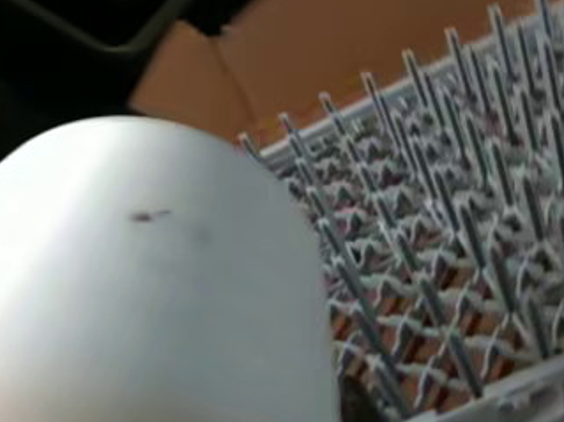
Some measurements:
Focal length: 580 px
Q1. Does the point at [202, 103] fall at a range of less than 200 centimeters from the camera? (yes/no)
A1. yes

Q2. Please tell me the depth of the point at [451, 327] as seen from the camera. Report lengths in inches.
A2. 18.0

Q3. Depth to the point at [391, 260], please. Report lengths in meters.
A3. 0.536

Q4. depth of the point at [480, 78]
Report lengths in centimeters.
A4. 65.1

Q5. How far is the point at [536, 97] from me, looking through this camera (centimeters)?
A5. 62.5

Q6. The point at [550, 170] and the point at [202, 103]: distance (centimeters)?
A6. 48.3

